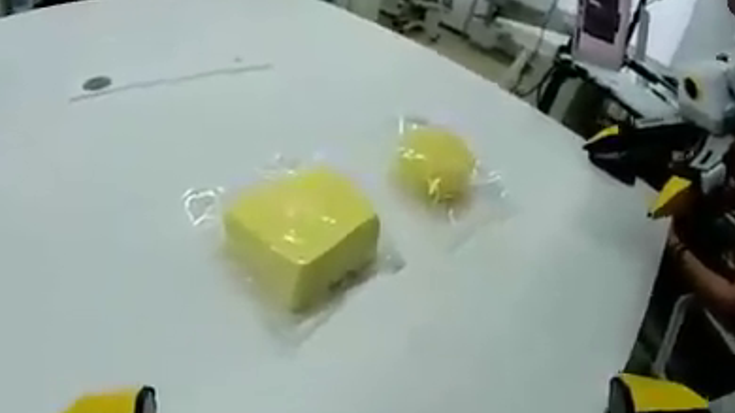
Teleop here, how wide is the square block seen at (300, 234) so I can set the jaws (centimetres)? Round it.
roughly 10 centimetres
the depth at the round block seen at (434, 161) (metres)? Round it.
roughly 0.36 metres
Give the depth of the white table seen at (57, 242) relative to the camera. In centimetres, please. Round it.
roughly 22 centimetres
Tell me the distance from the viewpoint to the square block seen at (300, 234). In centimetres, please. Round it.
roughly 24 centimetres
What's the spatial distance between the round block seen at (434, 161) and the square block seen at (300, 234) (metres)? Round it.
roughly 0.17 metres
